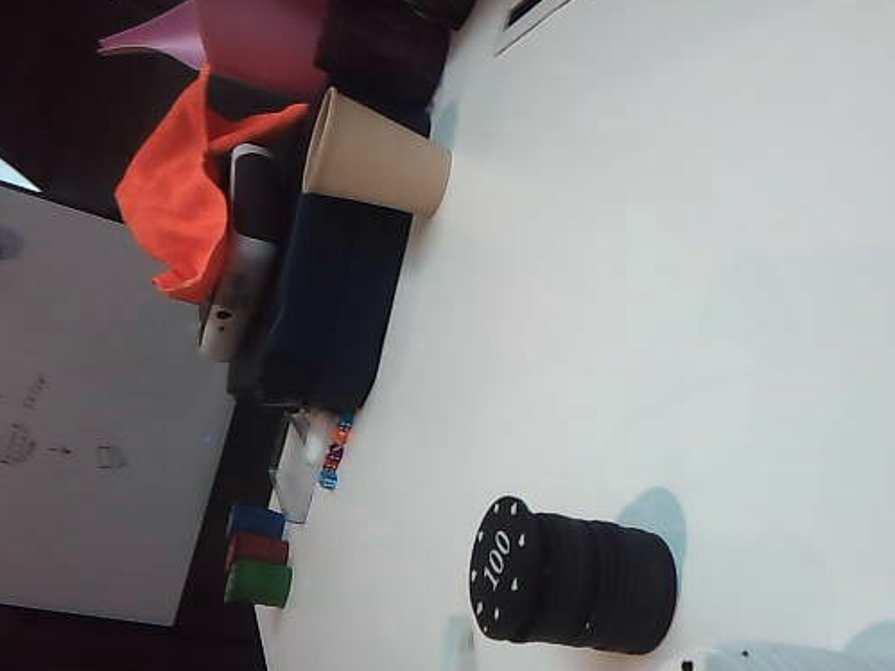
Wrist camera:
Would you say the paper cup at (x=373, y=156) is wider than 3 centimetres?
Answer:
Yes
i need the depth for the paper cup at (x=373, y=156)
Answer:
22.3 inches
